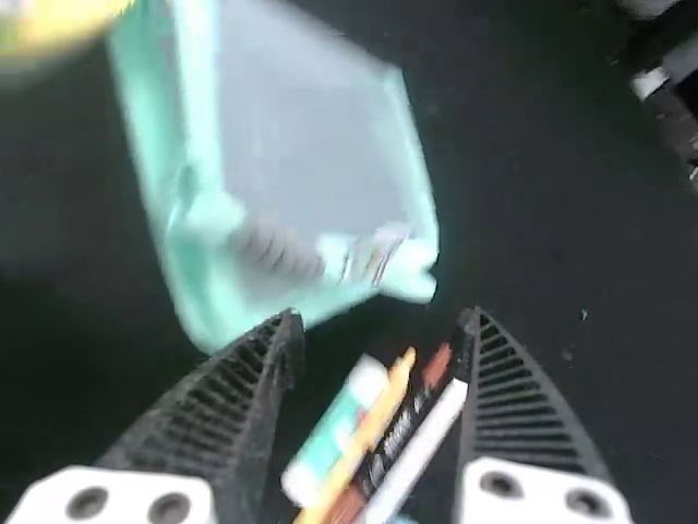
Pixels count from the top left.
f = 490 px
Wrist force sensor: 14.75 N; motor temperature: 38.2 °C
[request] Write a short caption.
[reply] A robot gripper reaches over a dark surface with a mint-green container and a cluster of pens and sticks.
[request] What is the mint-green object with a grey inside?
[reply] An open container, like a bin or tray
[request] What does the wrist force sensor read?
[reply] The wrist force sensor reads 14.75 N.
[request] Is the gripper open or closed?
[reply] Open
[request] For this photo, is the spot at column 533, row 300 or the pens seen at column 375, row 436 closer to the camera?
[reply] pens seen at column 375, row 436
[request] What is the depth separation between the spot at column 441, row 367 and the spot at column 491, row 18, the farther of the two (mm)?
[reply] 65
